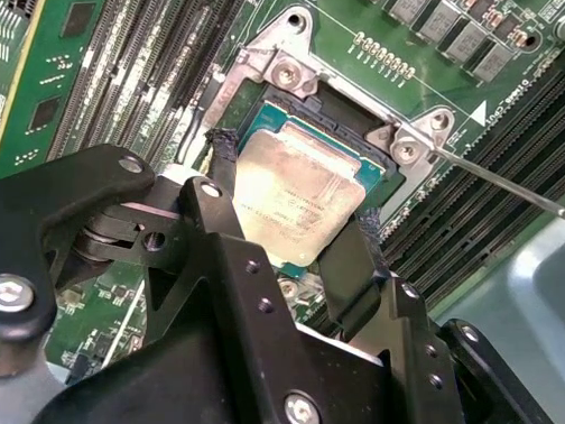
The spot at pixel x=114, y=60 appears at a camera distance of 13 cm.
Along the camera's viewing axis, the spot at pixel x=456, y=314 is 19 cm out.
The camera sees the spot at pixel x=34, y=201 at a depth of 8 cm.
